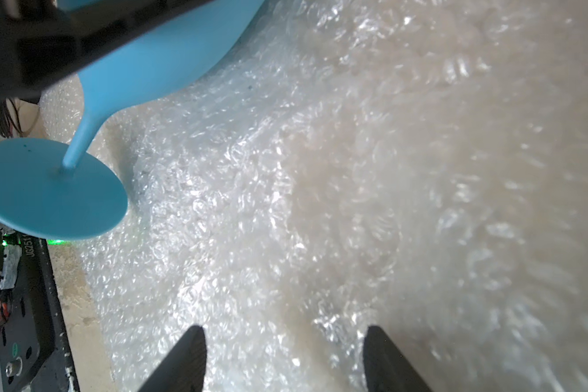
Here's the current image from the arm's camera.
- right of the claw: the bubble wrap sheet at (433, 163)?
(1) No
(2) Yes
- (2) Yes
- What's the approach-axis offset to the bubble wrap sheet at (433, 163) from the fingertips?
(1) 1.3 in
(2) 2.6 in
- (1) 1.3 in
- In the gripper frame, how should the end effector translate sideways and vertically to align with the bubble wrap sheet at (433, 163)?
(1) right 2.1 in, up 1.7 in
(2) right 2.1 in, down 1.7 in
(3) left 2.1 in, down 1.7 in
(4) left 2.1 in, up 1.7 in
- (1) right 2.1 in, up 1.7 in
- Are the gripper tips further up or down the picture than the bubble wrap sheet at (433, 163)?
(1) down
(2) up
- (1) down
